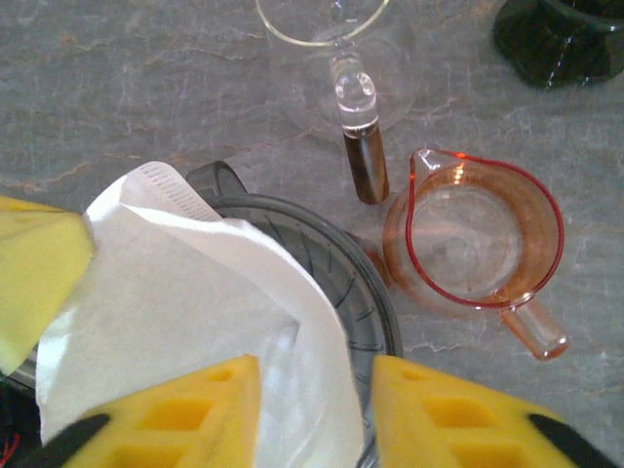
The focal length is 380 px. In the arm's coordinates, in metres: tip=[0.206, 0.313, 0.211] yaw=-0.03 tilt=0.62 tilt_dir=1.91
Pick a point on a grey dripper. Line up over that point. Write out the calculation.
Grey dripper: pixel (341, 273)
Spot straight below the gripper: (346, 344)
Offset right in the image ≈ 0.000 m
Offset up in the image ≈ 0.025 m
Image right, in the arm's axes = (cos(yaw), sin(yaw)) = (cos(-0.03), sin(-0.03)) = (1.000, -0.030)
Image up, in the arm's axes = (-sin(yaw), cos(yaw)) = (0.030, 1.000)
Move = offset right × image right + offset up × image up = 0.000 × (1.000, -0.030) + 0.025 × (0.030, 1.000) = (0.001, 0.025) m
Goal = tip + move = (0.206, 0.313) + (0.001, 0.025) = (0.207, 0.338) m
Length of the move = √(0.001² + 0.025²) = 0.025 m
Lined up to begin with (within 0.02 m)? 0.025 ≥ 0.02, so no
